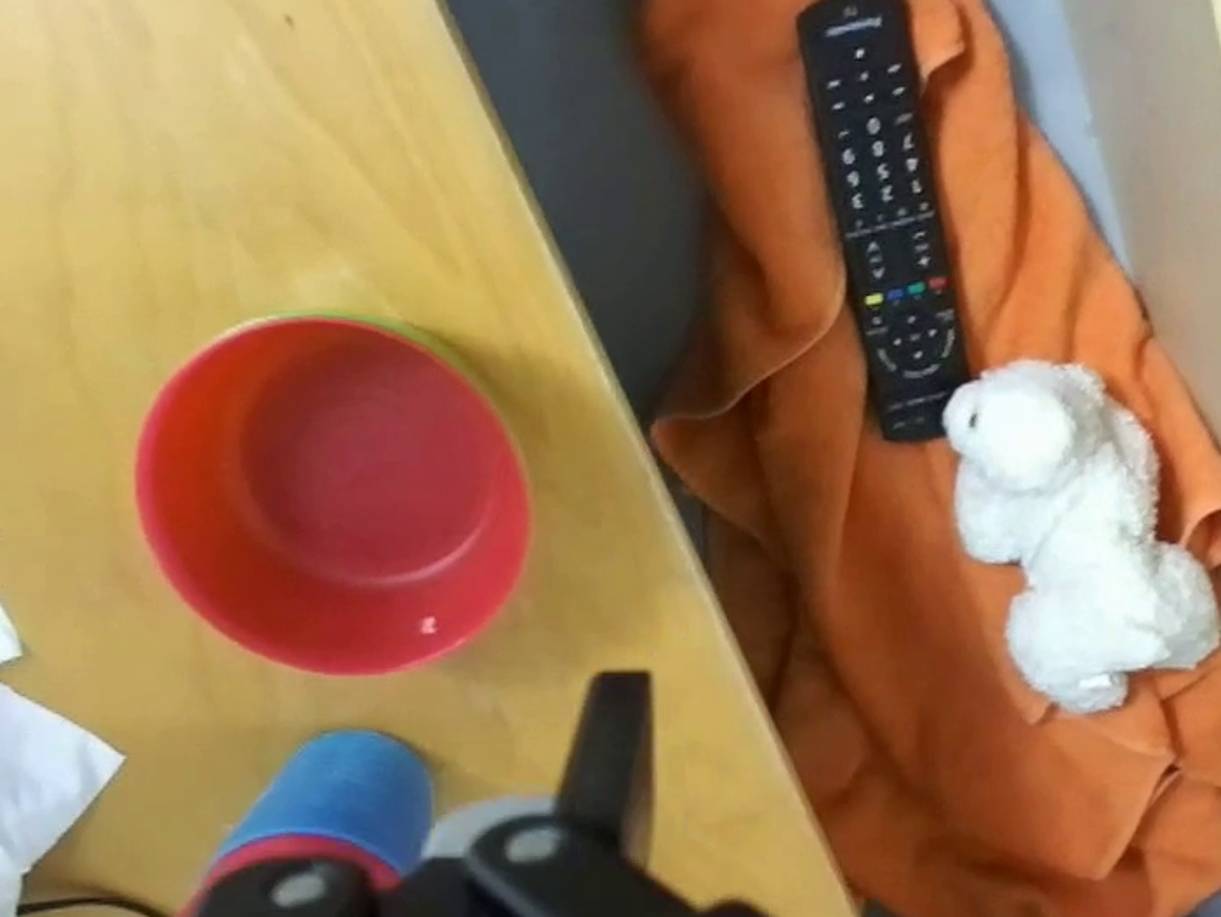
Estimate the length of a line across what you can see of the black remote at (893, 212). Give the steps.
True size: about 5.1 cm
Opposite edges: (835, 223), (939, 205)
Apparent size = sqrt((939 - 835)^2 + (223 - 205)^2) = 106 px
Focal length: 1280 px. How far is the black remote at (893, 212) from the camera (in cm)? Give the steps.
Depth = focal length * true size / apparent size = 1280 * 5.1 / 106 = 61.6 cm
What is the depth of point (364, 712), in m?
0.48
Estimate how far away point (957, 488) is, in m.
0.65
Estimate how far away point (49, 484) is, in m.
0.44
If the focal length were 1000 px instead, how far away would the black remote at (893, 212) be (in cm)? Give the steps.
Depth = focal length * true size / apparent size = 1000 * 5.1 / 106 = 48.1 cm
